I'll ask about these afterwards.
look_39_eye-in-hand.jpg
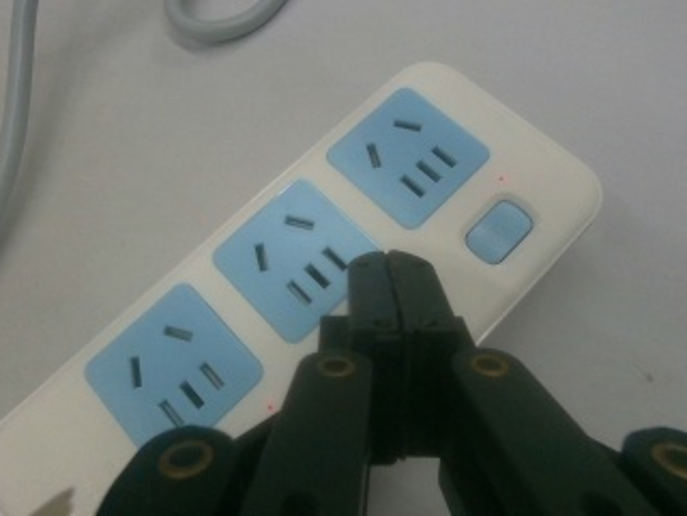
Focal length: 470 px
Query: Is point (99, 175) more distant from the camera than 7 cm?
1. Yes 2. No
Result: 1
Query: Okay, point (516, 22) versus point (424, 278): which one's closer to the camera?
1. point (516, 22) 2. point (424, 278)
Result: 2
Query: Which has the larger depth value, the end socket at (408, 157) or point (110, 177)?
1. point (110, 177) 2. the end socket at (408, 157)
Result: 1
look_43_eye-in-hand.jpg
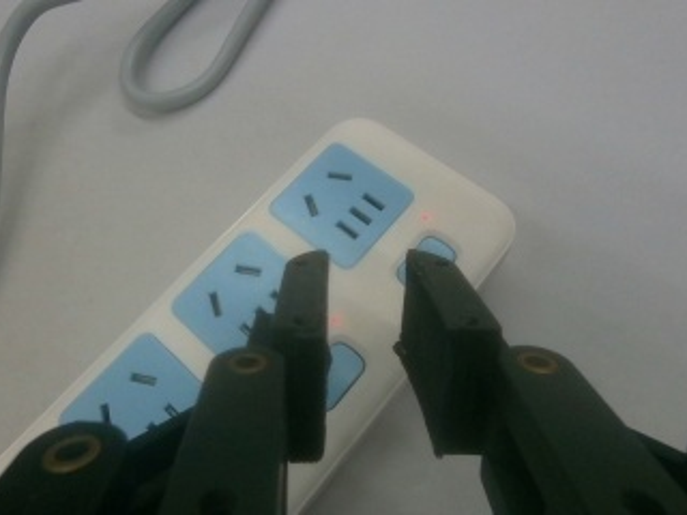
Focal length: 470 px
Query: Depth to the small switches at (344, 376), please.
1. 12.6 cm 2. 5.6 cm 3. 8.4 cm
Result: 1
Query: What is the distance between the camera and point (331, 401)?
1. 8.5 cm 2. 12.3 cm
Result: 2
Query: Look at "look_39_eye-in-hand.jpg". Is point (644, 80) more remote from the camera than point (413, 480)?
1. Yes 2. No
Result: 1
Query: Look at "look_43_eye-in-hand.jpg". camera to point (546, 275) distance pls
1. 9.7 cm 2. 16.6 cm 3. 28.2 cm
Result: 2
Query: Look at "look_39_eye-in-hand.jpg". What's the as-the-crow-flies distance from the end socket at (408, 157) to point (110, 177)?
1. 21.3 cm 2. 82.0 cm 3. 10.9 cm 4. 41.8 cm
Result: 3
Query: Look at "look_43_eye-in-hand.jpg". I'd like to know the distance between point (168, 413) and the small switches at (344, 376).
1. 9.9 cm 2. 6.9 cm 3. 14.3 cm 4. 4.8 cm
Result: 4
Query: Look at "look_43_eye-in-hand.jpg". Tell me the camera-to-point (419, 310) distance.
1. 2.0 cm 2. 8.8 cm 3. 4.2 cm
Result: 2
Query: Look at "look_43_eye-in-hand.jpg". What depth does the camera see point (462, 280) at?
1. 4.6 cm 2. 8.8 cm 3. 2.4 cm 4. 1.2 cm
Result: 2
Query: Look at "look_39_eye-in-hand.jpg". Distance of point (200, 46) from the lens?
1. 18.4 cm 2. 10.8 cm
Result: 1
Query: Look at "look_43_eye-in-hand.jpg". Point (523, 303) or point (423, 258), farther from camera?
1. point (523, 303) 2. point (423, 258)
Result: 1
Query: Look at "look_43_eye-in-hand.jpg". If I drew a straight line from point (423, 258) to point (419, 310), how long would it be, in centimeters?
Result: 1.3 cm
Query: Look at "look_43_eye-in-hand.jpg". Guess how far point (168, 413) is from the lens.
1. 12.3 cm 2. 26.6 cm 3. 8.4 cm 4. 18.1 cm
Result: 1
